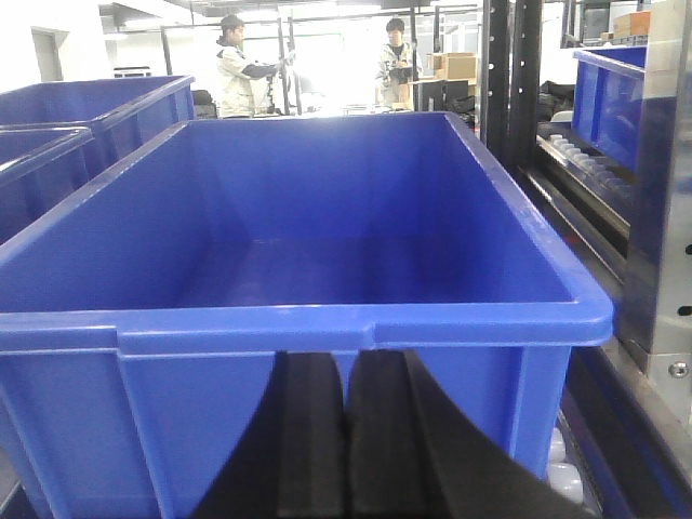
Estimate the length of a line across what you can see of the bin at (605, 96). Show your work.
Actual size ≈ 20.5 cm
Edges: (601, 152), (610, 49)
Size in the image = sqrt((610 - 601)^2 + (152 - 49)^2) = 103 px
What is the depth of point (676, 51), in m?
0.369
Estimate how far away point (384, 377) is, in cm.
9.7
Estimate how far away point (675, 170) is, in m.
0.386
